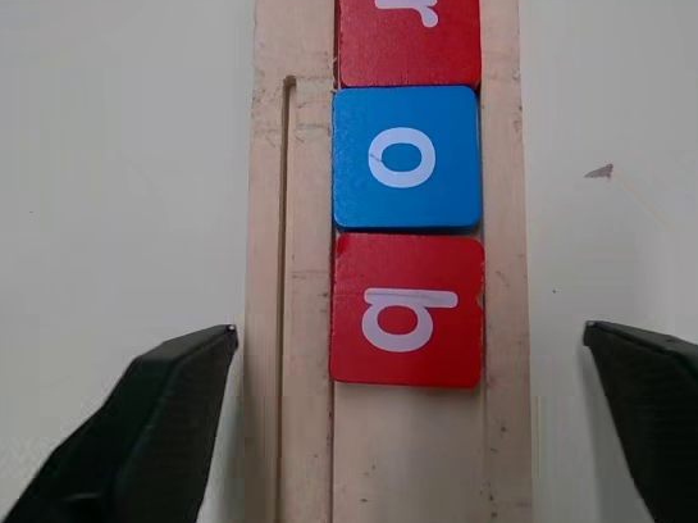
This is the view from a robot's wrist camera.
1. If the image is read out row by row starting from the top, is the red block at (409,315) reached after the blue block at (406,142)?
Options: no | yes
yes
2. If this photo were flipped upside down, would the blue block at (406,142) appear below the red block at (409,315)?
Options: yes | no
yes
